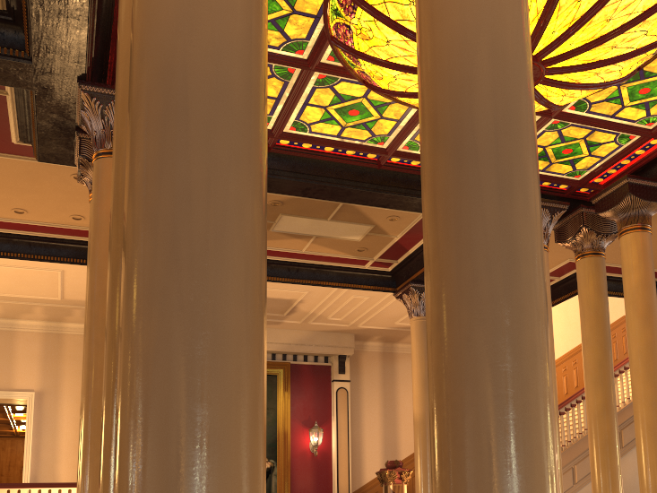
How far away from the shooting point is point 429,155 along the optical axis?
233 cm

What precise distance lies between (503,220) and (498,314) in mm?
267

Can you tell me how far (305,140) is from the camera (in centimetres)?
846

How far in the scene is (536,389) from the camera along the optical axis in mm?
2012

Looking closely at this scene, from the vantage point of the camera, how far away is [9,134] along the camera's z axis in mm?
8475

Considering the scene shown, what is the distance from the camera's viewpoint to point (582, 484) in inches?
528

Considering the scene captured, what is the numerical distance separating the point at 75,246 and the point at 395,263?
4555 millimetres

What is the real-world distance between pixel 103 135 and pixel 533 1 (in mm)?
3658

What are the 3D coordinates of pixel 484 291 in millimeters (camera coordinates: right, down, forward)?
(420, 119, 2086)

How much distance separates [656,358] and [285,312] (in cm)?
805

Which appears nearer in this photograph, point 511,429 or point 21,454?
point 511,429

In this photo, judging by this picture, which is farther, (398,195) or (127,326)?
(398,195)

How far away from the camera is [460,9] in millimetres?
2400

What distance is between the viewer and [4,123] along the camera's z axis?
27.1 ft

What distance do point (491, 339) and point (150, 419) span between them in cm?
89

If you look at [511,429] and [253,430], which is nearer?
[253,430]

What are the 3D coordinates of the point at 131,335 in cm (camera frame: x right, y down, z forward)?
(-45, 21, 183)

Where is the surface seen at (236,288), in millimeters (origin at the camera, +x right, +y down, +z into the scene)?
(-214, 100, 1860)

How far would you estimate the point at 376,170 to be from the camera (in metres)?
9.04

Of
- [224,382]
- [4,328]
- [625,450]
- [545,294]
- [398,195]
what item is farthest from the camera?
[4,328]

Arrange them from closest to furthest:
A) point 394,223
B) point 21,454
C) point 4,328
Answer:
1. point 394,223
2. point 4,328
3. point 21,454

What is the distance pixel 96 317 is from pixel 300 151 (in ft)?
10.3

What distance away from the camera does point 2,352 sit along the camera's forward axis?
14.9 metres
